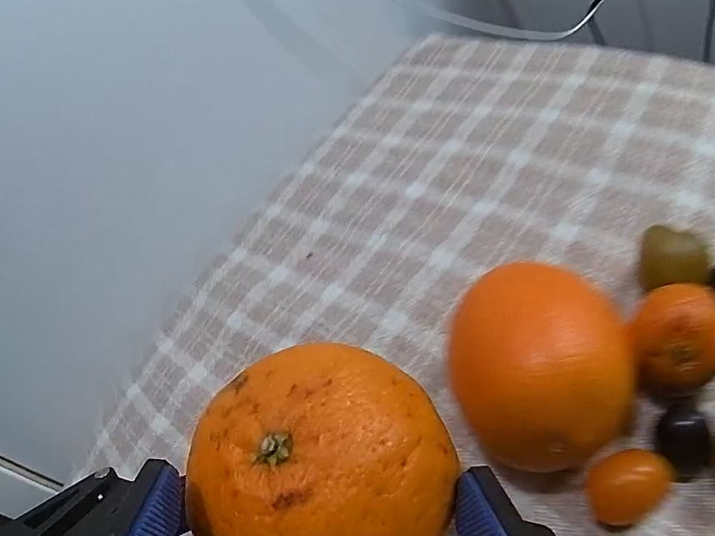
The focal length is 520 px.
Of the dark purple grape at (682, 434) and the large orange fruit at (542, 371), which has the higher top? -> the large orange fruit
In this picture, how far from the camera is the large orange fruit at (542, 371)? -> 5.3 in
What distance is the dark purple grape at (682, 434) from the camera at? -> 5.1 in
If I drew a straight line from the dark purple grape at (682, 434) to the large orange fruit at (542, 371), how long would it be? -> 2.2 in
